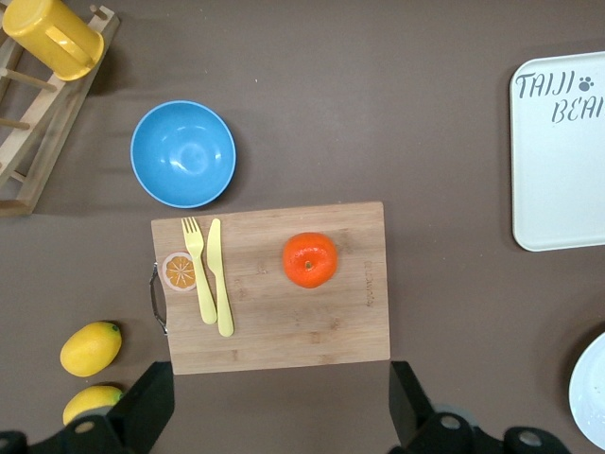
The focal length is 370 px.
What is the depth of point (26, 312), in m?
0.55
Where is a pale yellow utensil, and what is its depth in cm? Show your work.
Pixel: (194, 240)
Edge pixels: (189, 217), (210, 323)
Size in pixels = √((210 - 189)² + (323 - 217)²) = 108 px
Actual size ≈ 15.6 cm
Distance from the camera = focal length × actual size / size in pixels = 370 × 15.6 / 108 = 53.4 cm
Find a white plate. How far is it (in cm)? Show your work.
Pixel: (558, 94)
Edge pixels: (557, 57), (557, 248)
Size in pixels = 248 - 57 = 191 px
Actual size ≈ 26.5 cm
Distance from the camera = focal length × actual size / size in pixels = 370 × 26.5 / 191 = 51.3 cm
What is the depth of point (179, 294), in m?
0.53
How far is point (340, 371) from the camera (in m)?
0.56
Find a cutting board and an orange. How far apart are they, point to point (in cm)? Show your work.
Cutting board: at (290, 325), depth ≈ 53.9 cm
Orange: at (309, 257), depth ≈ 46.8 cm
Gap in the image plane ≈ 10.9 cm
Depth gap = 53.9 - 46.8 = 7.1 cm
Distance = √(gap in the image plane² + depth gap²) = √(10.9² + 7.1²) = 13.0 cm
